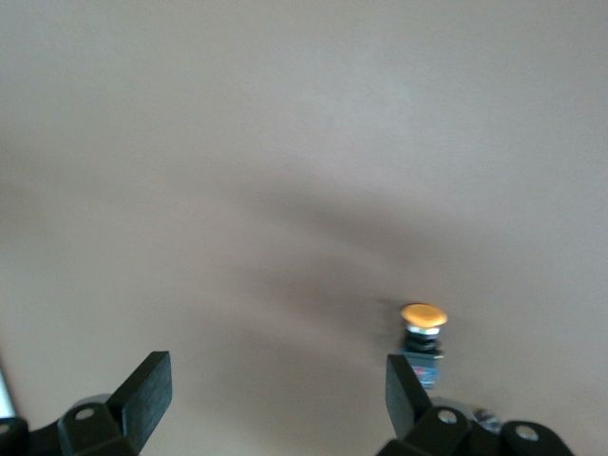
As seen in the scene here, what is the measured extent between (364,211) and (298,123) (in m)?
0.11

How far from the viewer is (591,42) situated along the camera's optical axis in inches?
12.28

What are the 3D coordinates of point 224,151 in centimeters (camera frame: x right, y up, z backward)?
(-8.5, 8.1, -38.3)

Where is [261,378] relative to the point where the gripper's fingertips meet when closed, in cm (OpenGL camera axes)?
(-4.1, -11.4, -26.4)

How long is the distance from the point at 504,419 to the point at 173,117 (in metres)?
0.48

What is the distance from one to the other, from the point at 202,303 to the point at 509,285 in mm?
327

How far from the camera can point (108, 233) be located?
1.389ft

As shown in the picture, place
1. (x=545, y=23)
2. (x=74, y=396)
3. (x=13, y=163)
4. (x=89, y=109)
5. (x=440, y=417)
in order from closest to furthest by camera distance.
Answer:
(x=440, y=417) < (x=545, y=23) < (x=89, y=109) < (x=13, y=163) < (x=74, y=396)

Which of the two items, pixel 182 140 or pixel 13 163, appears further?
pixel 13 163

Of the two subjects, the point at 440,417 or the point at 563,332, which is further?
the point at 563,332

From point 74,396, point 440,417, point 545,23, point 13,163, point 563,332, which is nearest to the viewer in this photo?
point 440,417

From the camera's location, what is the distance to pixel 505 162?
0.34m

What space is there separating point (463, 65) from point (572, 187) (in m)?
0.15

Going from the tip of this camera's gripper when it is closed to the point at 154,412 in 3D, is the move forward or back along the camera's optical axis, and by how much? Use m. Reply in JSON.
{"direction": "back", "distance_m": 0.030}

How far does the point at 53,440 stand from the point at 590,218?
1.363 feet

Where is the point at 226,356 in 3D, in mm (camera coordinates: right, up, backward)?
(-93, -149, -429)

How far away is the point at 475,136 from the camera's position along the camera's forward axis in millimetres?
341

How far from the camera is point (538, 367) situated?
37.3 cm

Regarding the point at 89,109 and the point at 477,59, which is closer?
the point at 477,59

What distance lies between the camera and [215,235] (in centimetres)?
40.2

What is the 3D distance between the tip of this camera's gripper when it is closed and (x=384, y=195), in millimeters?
238

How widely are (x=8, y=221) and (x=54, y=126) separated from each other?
0.450ft

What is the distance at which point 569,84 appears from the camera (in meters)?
0.32

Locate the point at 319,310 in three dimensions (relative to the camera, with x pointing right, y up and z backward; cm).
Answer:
(1.4, -8.8, -39.9)

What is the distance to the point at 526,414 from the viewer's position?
385 mm

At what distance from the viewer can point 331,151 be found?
36.5cm

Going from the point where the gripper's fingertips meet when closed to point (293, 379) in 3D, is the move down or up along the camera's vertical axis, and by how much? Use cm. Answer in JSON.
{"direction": "down", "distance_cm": 11.3}
